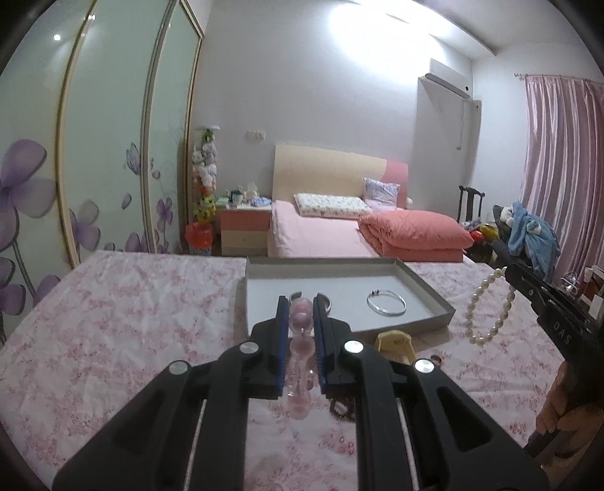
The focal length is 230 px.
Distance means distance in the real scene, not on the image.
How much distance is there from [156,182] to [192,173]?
1.817 ft

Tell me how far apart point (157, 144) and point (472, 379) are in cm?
189.7

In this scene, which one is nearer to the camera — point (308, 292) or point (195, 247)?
point (308, 292)

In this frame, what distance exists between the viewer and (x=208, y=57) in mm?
1599

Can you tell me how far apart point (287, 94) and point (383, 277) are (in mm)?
2134

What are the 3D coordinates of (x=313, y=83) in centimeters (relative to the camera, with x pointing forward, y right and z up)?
(190.2, 12.2, 162.5)

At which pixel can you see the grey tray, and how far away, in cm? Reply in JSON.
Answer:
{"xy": [427, 287], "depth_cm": 39.1}

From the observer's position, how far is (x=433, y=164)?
2415mm

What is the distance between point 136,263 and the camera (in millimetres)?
407

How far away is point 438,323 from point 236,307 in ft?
1.042

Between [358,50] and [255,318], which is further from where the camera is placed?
[358,50]

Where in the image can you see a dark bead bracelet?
(342, 406)

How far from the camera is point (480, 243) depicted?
6.073 feet

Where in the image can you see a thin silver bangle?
[386, 303]

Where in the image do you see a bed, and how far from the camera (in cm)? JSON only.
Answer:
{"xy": [325, 234], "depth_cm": 156.7}

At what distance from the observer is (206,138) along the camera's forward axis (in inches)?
70.87

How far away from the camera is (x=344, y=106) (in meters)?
2.037

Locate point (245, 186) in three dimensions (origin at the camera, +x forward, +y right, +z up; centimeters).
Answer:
(219.4, -55.3, 59.1)

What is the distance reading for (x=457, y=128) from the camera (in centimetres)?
227.6

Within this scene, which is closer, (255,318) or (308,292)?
(255,318)

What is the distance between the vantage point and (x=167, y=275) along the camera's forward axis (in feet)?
1.275

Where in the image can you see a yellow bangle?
(395,342)

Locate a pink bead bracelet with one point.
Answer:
(301,363)
